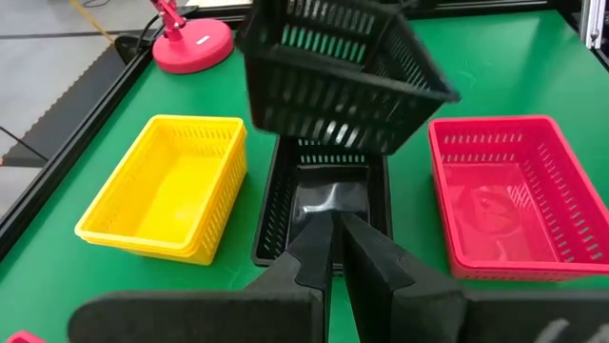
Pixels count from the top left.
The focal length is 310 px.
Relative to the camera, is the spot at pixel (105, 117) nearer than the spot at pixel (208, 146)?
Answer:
no
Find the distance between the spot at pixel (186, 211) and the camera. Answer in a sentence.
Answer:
In this image, the depth of the spot at pixel (186, 211) is roughly 13.3 in.
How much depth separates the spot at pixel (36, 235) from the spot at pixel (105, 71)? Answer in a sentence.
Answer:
Compared with the spot at pixel (36, 235), the spot at pixel (105, 71) is farther from the lens by 68.3 in.
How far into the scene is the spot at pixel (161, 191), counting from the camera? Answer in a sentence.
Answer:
The distance from the camera to the spot at pixel (161, 191) is 14.0 in.
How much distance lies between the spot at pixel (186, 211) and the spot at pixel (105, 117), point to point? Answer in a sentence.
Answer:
The real-world distance between the spot at pixel (186, 211) and the spot at pixel (105, 117) is approximately 9.8 in.
